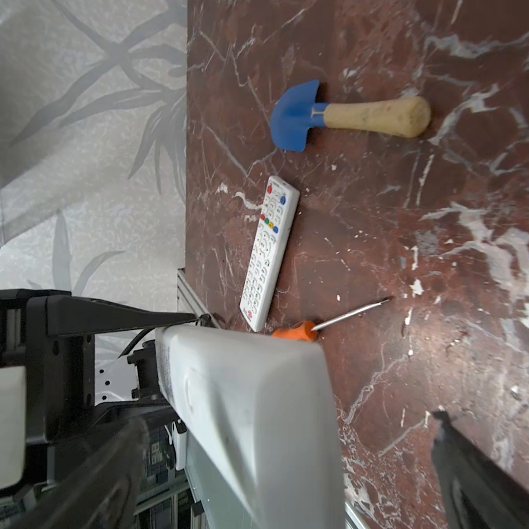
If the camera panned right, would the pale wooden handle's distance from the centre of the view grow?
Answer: no
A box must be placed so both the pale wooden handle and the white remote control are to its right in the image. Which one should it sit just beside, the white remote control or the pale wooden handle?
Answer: the white remote control
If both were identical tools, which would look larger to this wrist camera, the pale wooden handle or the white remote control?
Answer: the pale wooden handle
